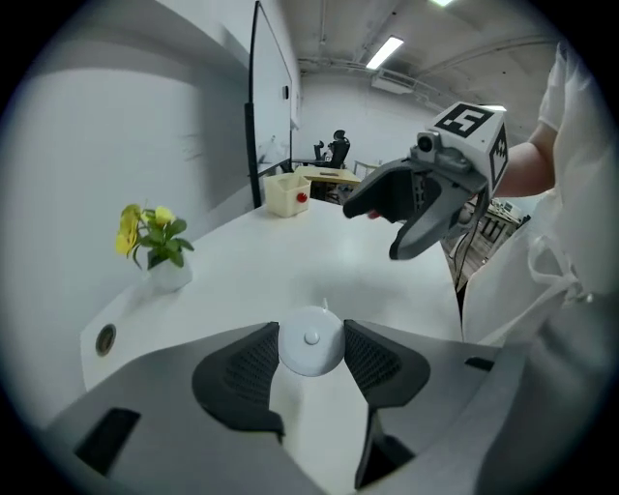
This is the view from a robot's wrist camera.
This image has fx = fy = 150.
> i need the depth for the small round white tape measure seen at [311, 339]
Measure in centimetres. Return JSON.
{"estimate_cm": 10.2}
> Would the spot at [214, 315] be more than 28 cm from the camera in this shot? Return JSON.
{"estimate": false}
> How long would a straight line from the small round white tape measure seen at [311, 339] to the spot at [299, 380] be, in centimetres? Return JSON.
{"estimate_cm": 8.6}
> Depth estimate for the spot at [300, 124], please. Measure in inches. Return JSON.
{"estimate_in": 131.6}
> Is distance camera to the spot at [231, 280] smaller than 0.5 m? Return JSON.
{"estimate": true}
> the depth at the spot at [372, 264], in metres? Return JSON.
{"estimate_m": 0.286}
